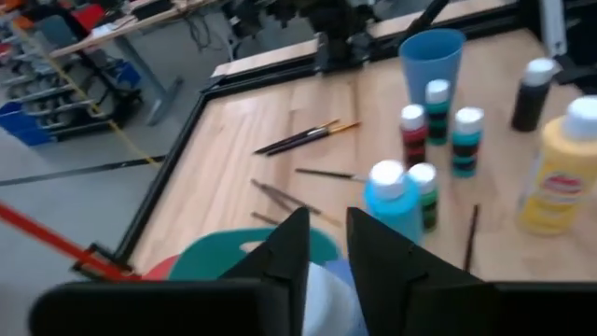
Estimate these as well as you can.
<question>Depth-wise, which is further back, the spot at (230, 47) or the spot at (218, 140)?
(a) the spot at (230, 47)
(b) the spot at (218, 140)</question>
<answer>a</answer>
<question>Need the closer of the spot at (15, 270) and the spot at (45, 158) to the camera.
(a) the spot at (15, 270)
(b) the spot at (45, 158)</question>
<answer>a</answer>
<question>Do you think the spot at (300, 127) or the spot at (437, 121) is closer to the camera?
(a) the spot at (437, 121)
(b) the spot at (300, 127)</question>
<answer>a</answer>
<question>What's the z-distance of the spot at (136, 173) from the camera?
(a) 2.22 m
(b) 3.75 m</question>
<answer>a</answer>
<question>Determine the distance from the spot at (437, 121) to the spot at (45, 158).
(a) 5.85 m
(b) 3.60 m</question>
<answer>b</answer>
